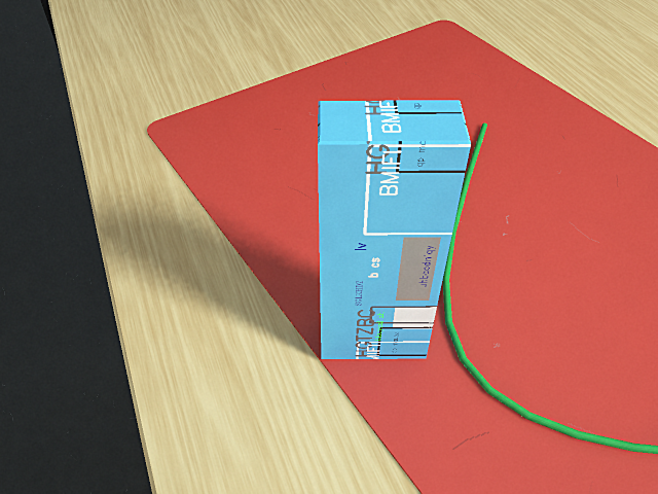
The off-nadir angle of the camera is 43 degrees.
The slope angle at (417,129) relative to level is 0 degrees.
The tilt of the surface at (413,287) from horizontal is 90 degrees.
